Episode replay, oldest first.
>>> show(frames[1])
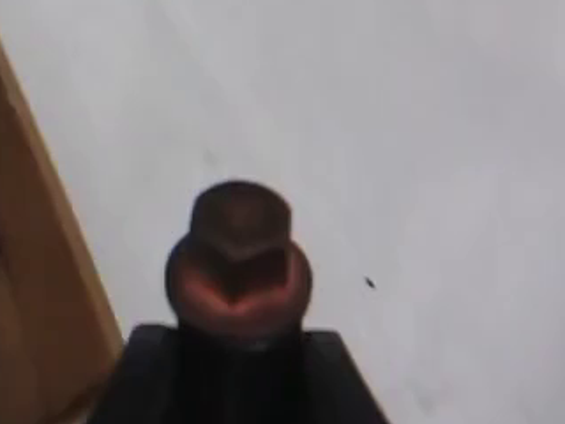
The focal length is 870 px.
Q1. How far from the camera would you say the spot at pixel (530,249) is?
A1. 0.398m.

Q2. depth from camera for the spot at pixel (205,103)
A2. 0.323m.

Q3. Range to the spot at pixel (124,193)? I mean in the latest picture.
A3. 0.286m.

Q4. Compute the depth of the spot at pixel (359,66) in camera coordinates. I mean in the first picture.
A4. 0.378m.

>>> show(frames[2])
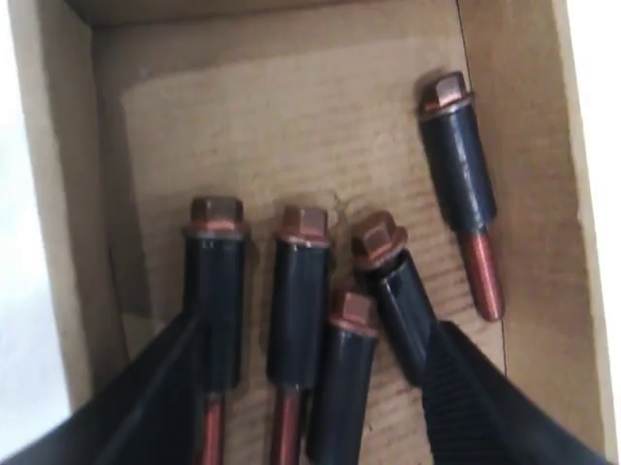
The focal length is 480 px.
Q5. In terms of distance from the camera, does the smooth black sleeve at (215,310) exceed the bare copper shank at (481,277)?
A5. No.

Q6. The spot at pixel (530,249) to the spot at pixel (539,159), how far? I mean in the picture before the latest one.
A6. 0.054m.

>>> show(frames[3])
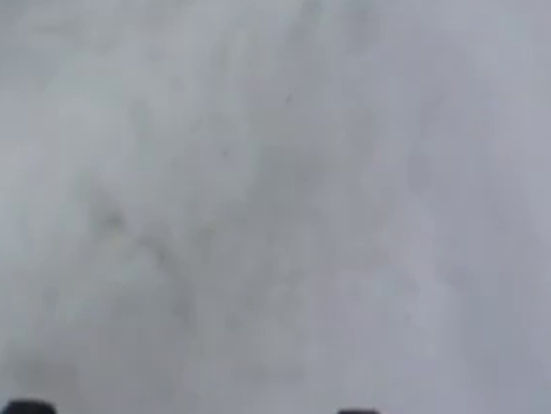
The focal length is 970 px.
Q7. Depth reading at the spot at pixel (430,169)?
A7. 0.376m.

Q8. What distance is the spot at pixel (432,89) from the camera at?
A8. 0.388m.

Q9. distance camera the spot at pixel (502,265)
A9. 0.374m.

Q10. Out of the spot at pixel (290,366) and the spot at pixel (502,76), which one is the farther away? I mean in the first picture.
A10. The spot at pixel (502,76).

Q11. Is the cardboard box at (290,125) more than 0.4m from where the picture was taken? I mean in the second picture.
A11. No.

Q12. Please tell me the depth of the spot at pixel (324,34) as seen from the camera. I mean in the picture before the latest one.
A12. 0.142m.

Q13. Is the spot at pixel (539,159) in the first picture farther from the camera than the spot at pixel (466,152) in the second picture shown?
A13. Yes.

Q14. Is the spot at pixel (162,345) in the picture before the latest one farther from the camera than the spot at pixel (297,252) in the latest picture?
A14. No.

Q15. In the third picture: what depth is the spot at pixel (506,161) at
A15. 0.389m.

